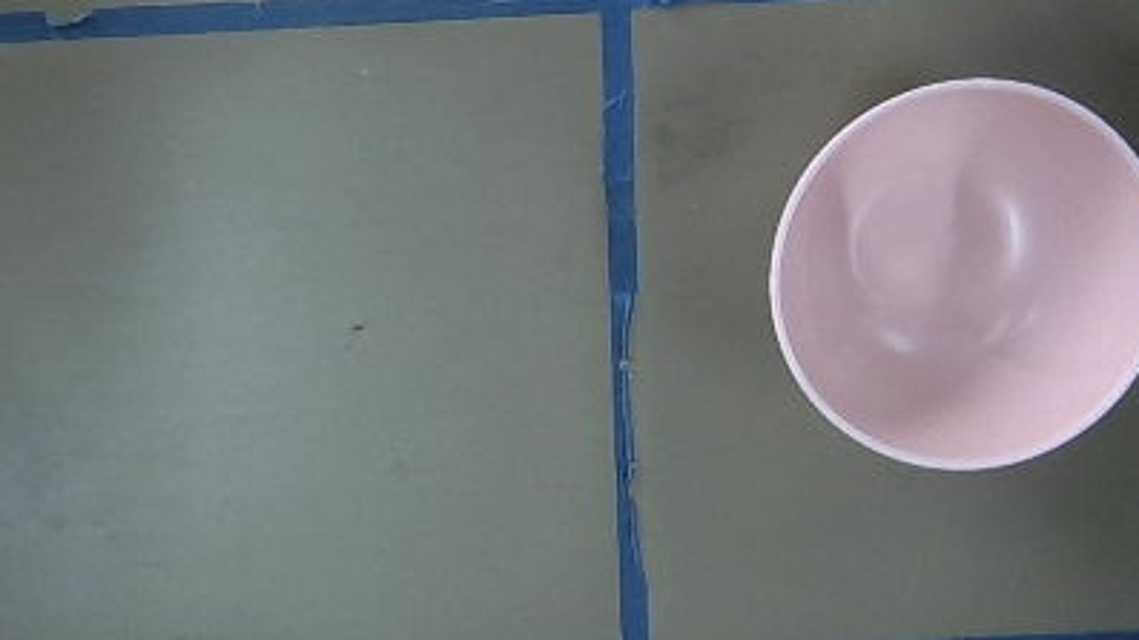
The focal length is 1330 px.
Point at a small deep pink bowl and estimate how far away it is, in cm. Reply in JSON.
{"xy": [971, 253], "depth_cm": 44.7}
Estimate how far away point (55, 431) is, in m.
0.464
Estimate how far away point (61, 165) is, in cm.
44.8
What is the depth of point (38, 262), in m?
0.454
